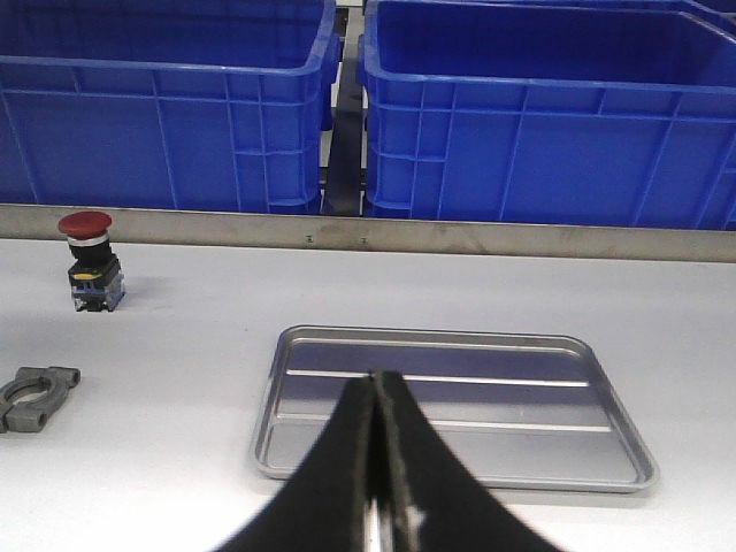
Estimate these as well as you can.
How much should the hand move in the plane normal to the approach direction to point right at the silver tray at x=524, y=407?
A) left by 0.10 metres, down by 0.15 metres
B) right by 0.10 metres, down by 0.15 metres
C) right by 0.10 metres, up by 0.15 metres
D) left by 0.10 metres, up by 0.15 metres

B) right by 0.10 metres, down by 0.15 metres

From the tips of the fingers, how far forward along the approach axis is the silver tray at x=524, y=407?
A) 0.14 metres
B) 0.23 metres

B) 0.23 metres

